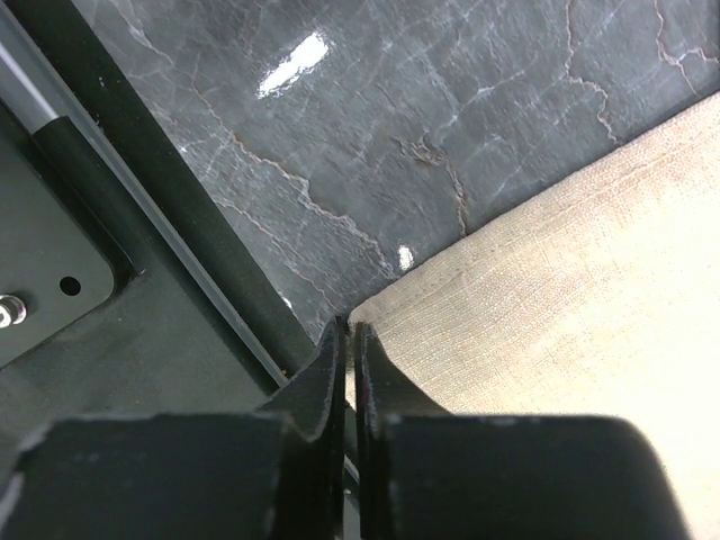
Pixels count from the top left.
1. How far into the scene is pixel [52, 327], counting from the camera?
approximately 139 mm
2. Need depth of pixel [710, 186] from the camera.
approximately 144 mm
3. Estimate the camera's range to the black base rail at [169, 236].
approximately 144 mm
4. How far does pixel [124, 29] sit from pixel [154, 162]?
approximately 37 mm
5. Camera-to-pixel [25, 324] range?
approximately 138 mm
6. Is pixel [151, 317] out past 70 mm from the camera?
yes
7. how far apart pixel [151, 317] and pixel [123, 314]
approximately 9 mm
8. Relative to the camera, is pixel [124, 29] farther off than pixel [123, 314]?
no
